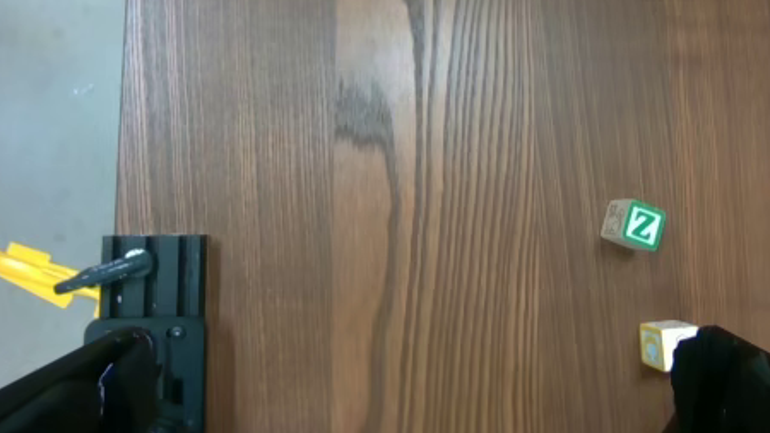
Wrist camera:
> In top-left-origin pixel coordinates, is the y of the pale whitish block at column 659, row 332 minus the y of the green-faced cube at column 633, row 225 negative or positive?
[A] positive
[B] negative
A
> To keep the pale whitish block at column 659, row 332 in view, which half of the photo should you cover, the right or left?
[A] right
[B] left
B
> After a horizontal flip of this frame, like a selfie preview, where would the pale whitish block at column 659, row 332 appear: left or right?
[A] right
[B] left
B
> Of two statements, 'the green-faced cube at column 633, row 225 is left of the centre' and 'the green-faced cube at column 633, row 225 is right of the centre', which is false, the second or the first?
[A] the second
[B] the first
B
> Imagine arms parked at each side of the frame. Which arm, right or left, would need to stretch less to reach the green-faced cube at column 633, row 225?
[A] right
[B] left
A
